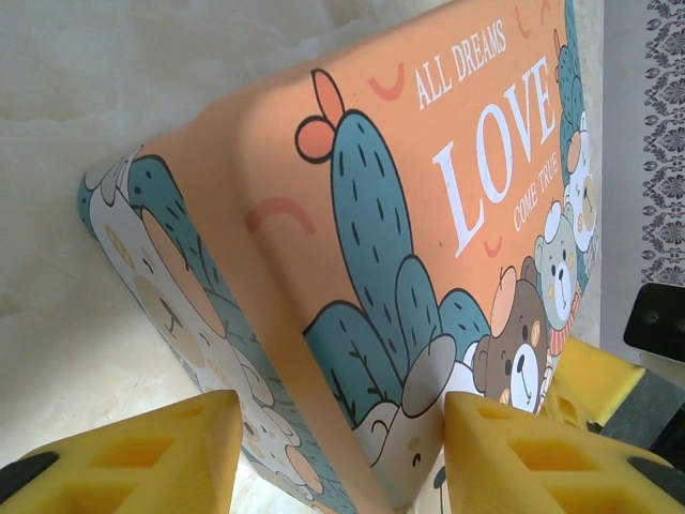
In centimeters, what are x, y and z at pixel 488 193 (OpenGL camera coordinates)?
(3.8, 1.7, -10.6)

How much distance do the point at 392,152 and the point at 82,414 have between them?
0.326ft

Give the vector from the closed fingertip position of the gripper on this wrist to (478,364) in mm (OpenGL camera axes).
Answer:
(35, 8, -12)

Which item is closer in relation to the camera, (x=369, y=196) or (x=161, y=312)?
(x=369, y=196)

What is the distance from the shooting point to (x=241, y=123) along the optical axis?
0.054 m

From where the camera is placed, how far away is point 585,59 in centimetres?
46.0

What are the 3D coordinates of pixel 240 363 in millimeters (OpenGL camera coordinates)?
(-20, -21, -88)

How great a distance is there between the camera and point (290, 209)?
59mm

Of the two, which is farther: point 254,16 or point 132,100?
point 254,16

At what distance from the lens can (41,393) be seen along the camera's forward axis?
99 mm

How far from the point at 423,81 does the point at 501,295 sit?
0.201 ft

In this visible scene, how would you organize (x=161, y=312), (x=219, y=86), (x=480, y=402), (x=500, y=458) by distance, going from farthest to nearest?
(x=219, y=86) → (x=161, y=312) → (x=480, y=402) → (x=500, y=458)

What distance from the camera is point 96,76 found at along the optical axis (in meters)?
0.106

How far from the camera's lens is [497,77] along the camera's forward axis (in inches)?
4.21

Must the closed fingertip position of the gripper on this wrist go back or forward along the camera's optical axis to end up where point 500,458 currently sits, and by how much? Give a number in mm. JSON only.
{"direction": "back", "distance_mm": 30}

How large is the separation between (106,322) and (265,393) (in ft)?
0.170

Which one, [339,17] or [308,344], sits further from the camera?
[339,17]

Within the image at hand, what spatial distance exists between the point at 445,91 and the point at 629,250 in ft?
2.036

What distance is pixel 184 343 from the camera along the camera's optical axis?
0.108 meters

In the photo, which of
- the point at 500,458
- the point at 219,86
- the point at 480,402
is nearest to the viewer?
the point at 500,458

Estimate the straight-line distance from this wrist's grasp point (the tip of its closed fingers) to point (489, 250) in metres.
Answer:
0.055

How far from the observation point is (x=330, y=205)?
65mm

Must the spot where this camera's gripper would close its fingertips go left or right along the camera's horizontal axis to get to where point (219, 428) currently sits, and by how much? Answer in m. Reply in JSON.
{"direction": "left", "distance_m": 0.023}

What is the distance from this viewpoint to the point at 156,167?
6.7 centimetres

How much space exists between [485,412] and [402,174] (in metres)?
0.048

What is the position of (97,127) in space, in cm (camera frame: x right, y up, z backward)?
(-6.1, 3.4, -10.6)
